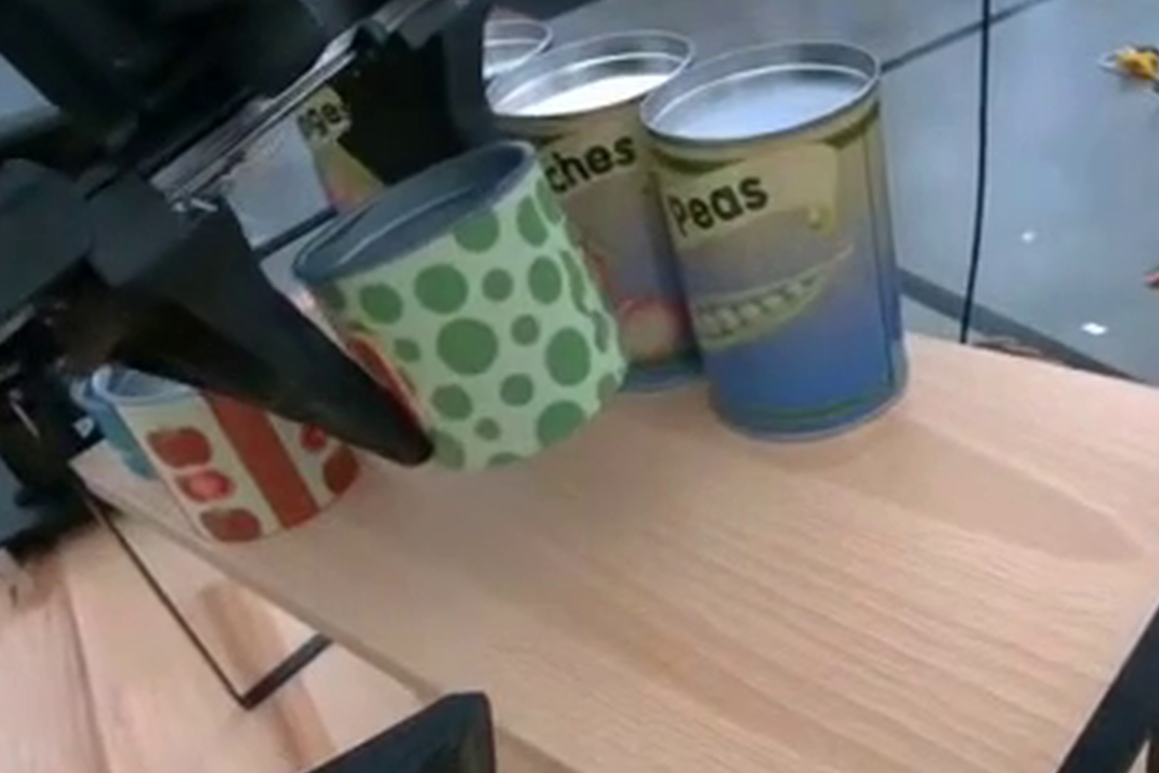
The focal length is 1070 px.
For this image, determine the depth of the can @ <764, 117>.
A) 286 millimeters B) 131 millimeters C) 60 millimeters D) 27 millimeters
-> A
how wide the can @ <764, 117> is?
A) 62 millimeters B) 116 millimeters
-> A
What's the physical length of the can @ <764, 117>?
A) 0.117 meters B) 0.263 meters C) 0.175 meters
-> A
